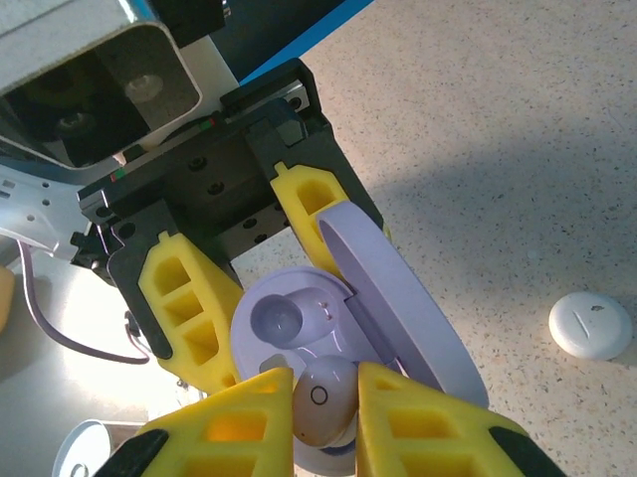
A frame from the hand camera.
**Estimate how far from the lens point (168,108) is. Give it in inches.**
Around 4 inches.

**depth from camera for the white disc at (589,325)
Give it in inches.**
Around 11 inches.

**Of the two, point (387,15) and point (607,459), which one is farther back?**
Point (387,15).

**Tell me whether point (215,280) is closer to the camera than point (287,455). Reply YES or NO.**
NO.

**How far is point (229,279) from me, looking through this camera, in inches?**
Around 5 inches.

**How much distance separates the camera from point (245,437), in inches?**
Around 3 inches.

